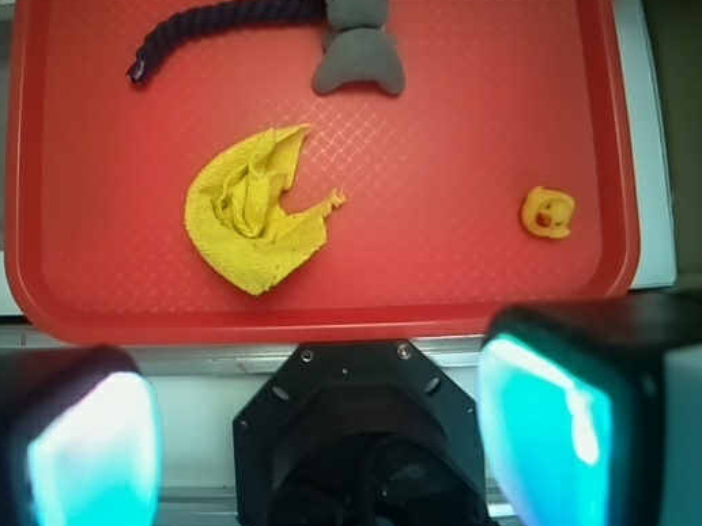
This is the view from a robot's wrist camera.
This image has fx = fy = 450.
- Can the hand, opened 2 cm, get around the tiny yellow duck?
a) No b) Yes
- a)
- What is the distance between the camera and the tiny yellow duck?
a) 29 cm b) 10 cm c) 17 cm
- a)
